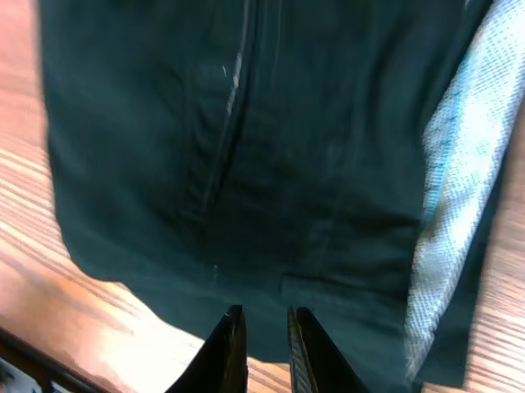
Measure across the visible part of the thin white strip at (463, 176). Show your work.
Physical span ≈ 3.2 cm
Edge pixels: (427, 164), (492, 186)
Span in pixels = √((492 − 427)² + (186 − 164)²) = 69 px
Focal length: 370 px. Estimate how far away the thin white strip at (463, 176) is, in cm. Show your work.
Distance from the camera = focal length × physical span / span in pixels = 370 × 3.2 / 69 = 17.2 cm
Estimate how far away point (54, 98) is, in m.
0.268
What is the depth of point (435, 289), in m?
0.192
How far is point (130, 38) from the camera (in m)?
0.226
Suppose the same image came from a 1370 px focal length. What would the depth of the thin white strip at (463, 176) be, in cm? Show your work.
Distance from the camera = focal length × physical span / span in pixels = 1370 × 3.2 / 69 = 63.5 cm
